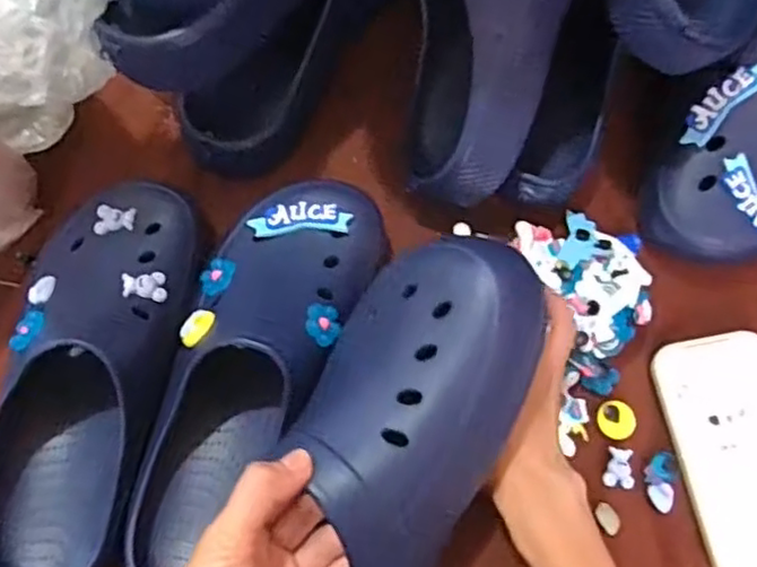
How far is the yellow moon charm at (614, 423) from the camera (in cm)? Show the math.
Opposite edges: (616, 399), (616, 441)
Physical size ≈ 2.8 cm
Apparent size = 441 − 399 = 42 px
Focal length ≈ 710 px
Depth = focal length × physical size / apparent size = 710 × 2.8 / 42 = 47.3 cm
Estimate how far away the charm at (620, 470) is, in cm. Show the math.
Opposite edges: (619, 448), (619, 488)
Physical size ≈ 2.6 cm
Apparent size = 488 − 448 = 40 px
Depth = focal length × physical size / apparent size = 710 × 2.6 / 40 = 46.1 cm
